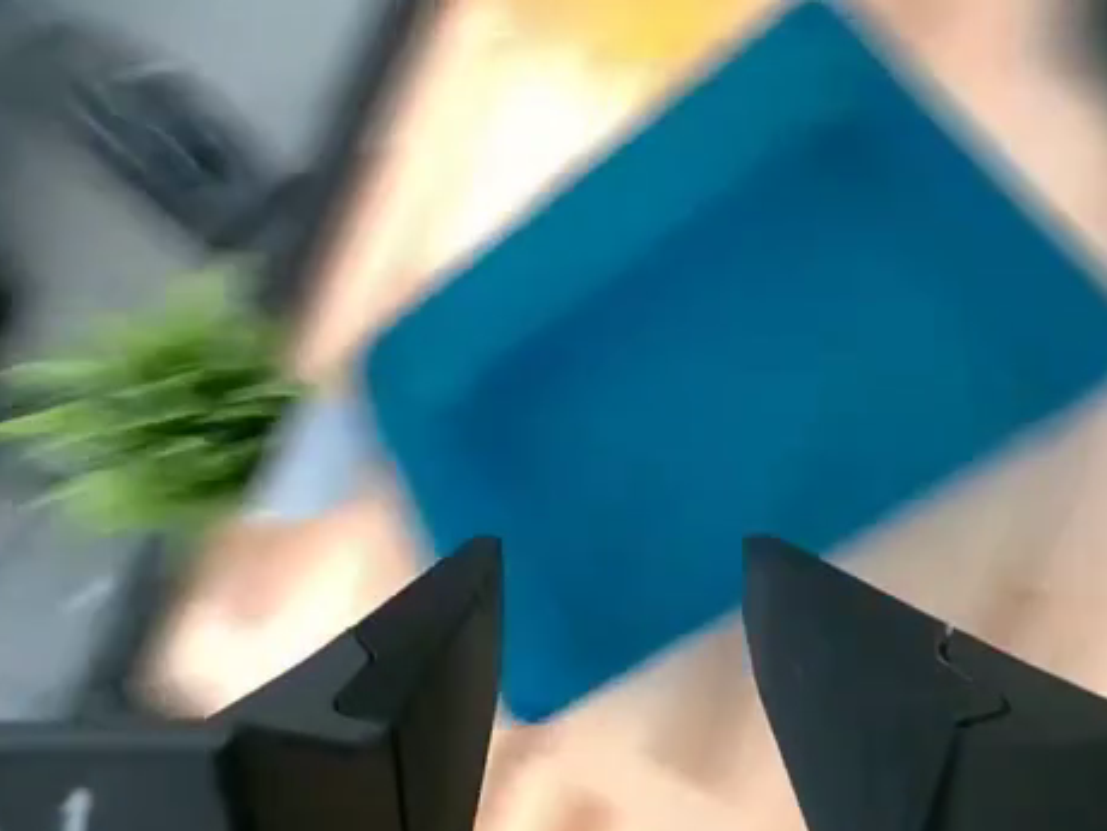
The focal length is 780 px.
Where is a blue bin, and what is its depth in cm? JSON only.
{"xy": [781, 315], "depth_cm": 34.7}
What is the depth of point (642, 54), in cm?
39.2
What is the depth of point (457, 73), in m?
0.448
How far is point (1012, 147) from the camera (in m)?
0.321
